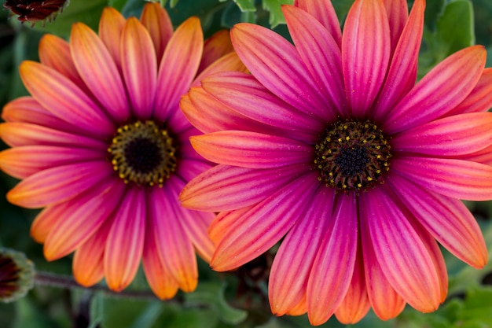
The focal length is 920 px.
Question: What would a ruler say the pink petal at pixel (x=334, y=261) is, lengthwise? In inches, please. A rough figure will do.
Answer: 1 inch

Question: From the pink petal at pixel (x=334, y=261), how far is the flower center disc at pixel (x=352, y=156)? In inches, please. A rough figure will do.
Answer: 1 inch

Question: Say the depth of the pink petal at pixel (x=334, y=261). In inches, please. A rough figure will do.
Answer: 7 inches

